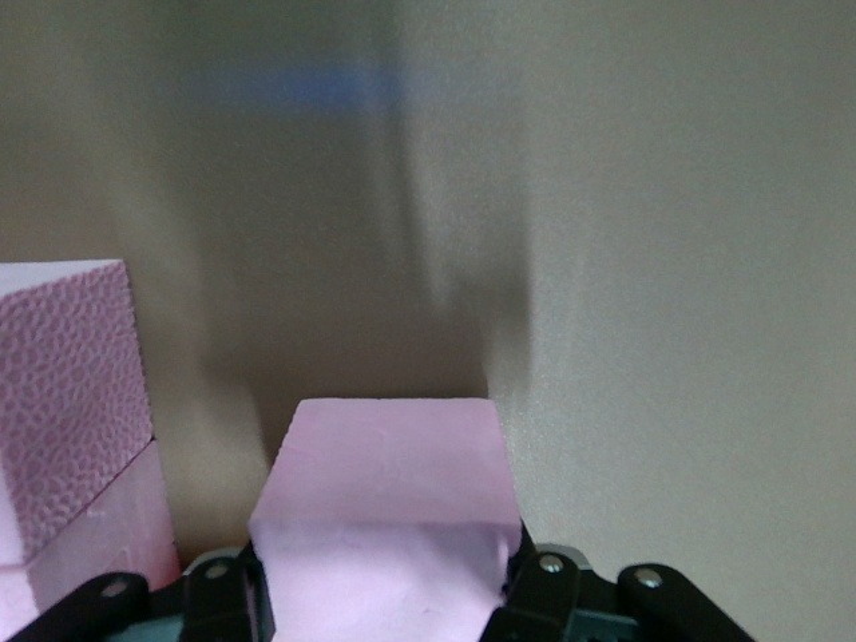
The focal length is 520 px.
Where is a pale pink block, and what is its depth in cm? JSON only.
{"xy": [384, 522], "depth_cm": 11.4}
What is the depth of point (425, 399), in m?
0.176
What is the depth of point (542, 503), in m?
0.190
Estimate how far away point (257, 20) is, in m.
0.144
